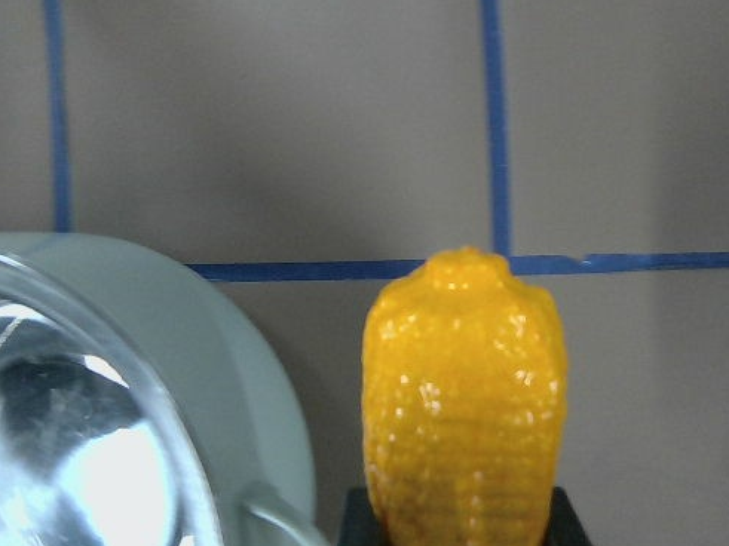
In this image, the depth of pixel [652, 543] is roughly 335 millimetres.
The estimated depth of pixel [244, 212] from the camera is 372 millimetres.
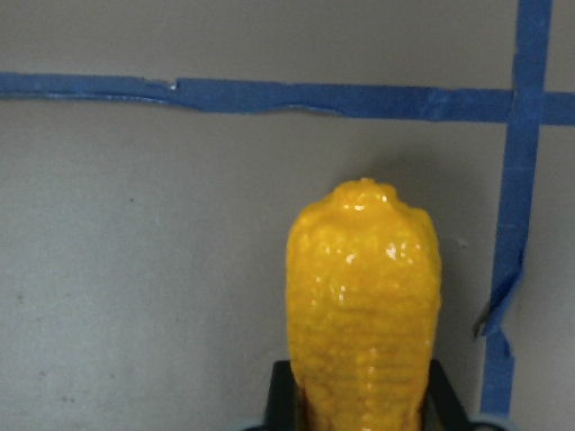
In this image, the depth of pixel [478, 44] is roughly 148 millimetres.
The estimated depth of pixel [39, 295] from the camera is 174 millimetres.
